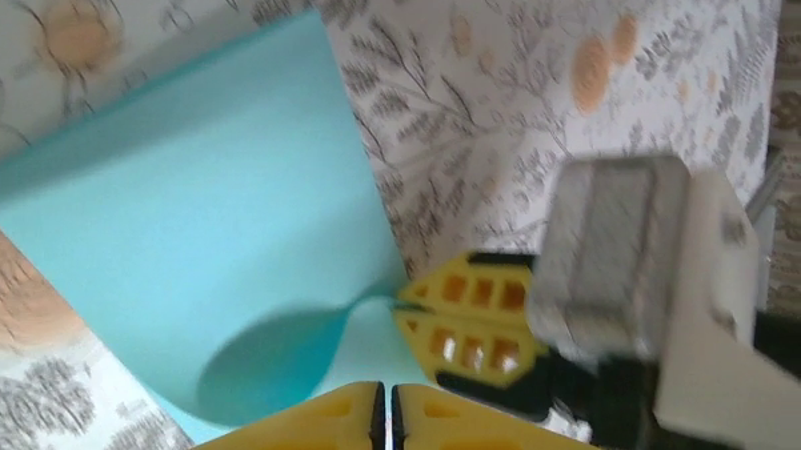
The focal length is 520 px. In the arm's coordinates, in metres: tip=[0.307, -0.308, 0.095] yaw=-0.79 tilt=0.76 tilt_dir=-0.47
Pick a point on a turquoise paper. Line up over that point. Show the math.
Turquoise paper: at (204, 216)
Spot straight below the gripper: (204, 291)
Error right in the picture ~ 0.002 m
Error up in the picture ~ 0.022 m
Picture right, in the arm's axes = (cos(yaw), sin(yaw)) = (cos(-0.79), sin(-0.79)) = (0.704, -0.710)
Picture up, in the arm's axes = (-sin(yaw), cos(yaw)) = (0.710, 0.704)
Move = error right * picture right + error up * picture up = 0.002 * (0.704, -0.710) + 0.022 * (0.710, 0.704) = (0.017, 0.014) m
New position = tip + move = (0.307, -0.308) + (0.017, 0.014) = (0.324, -0.294) m
Length of the move = sqrt(0.017**2 + 0.014**2) = 0.022 m
Lined up already (within 0.02 m)? 0.022 >= 0.02, so no
